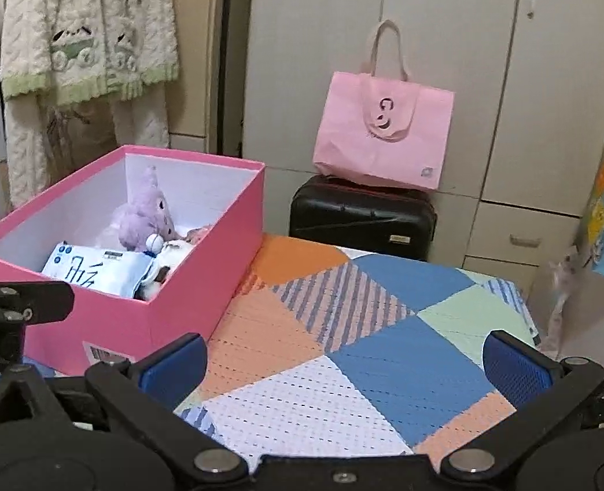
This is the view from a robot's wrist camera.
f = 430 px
(1) If I'm looking through this camera, how far away is pixel (x=483, y=117) (meters)?
Solution: 1.053
(2) How much distance separates the camera from pixel (x=393, y=88) (meters)?
Solution: 1.008
(3) Compute the depth of pixel (x=389, y=148) in camera coordinates. I need it in meters.
Solution: 1.013
(4) Depth of pixel (x=6, y=186) minus depth of pixel (x=361, y=359) (meters)?
Solution: 0.892
(5) What's the distance between pixel (x=575, y=201) and pixel (x=483, y=117) (meters)?
Solution: 0.393
(6) depth of pixel (x=472, y=388)
I need it in meters.
Solution: 0.358
(7) What's the camera depth reading for pixel (x=575, y=201) (meters)?
Solution: 1.094
